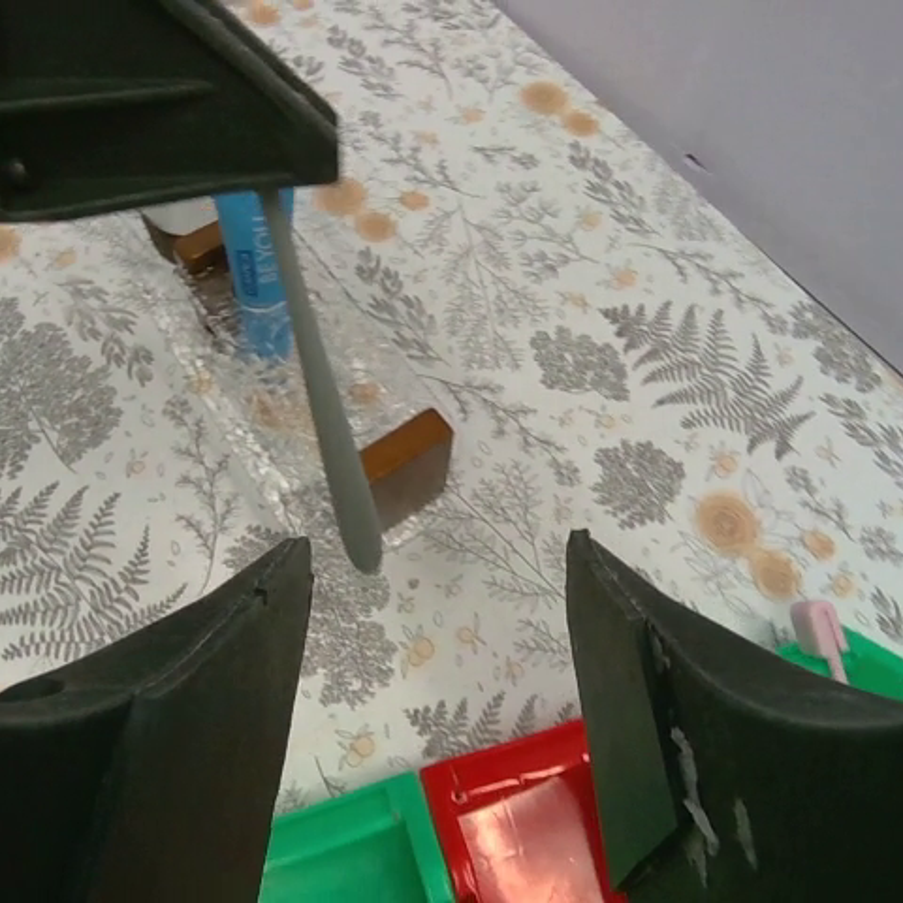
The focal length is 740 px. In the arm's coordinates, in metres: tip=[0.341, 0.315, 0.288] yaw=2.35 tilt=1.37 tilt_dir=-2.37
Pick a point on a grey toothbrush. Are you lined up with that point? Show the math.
Grey toothbrush: at (316, 377)
Spot straight below the gripper: (407, 739)
Gap right in the picture ≈ -0.036 m
Gap up in the picture ≈ 0.078 m
Picture right, in the arm's axes = (cos(yaw), sin(yaw)) = (cos(2.35), sin(2.35)) = (-0.703, 0.711)
Picture up, in the arm's axes = (-sin(yaw), cos(yaw)) = (-0.711, -0.703)
Move = gap right × picture right + gap up × picture up = -0.036 × (-0.703, 0.711) + 0.078 × (-0.711, -0.703) = (-0.030, -0.080) m
New position = tip + move = (0.341, 0.315) + (-0.030, -0.080) = (0.311, 0.235) m
Distance to move = √((-0.030)² + (-0.080)²) = 0.085 m
Lined up (within 0.02 m)? 0.085 ≥ 0.02, so no
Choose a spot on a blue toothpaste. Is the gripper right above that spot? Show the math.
Blue toothpaste: at (254, 279)
Spot straight below the gripper: (407, 739)
Gap right in the picture ≈ -0.092 m
Gap up in the picture ≈ 0.217 m
Picture right, in the arm's axes = (cos(yaw), sin(yaw)) = (cos(2.35), sin(2.35)) = (-0.703, 0.711)
Picture up, in the arm's axes = (-sin(yaw), cos(yaw)) = (-0.711, -0.703)
Move = gap right × picture right + gap up × picture up = -0.092 × (-0.703, 0.711) + 0.217 × (-0.711, -0.703) = (-0.090, -0.218) m
New position = tip + move = (0.341, 0.315) + (-0.090, -0.218) = (0.251, 0.097) m
Distance to move = √((-0.090)² + (-0.218)²) = 0.236 m
Lined up (within 0.02 m)? 0.236 ≥ 0.02, so no
